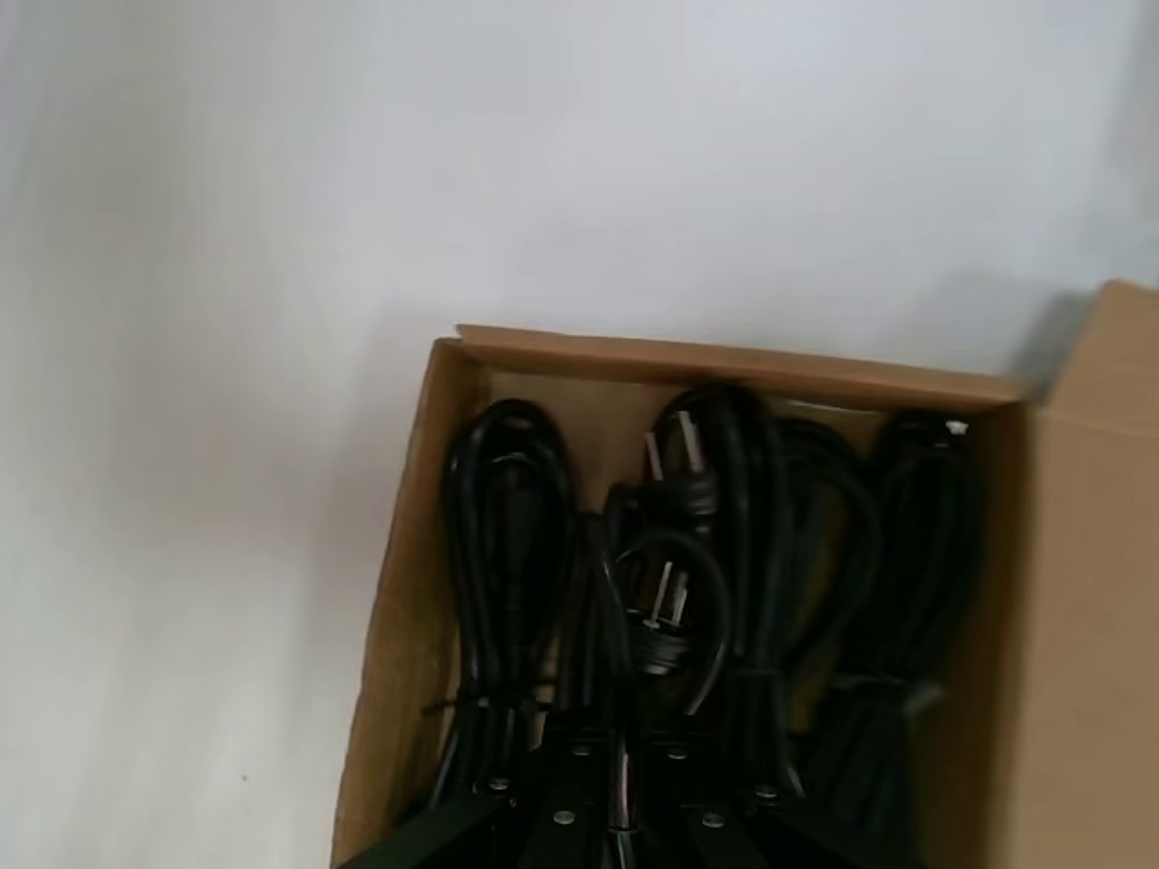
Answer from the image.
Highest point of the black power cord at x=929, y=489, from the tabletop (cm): 4.1
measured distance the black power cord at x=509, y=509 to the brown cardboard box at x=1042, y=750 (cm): 18.1
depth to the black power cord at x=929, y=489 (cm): 23.4
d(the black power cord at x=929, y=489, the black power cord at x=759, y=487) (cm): 5.7
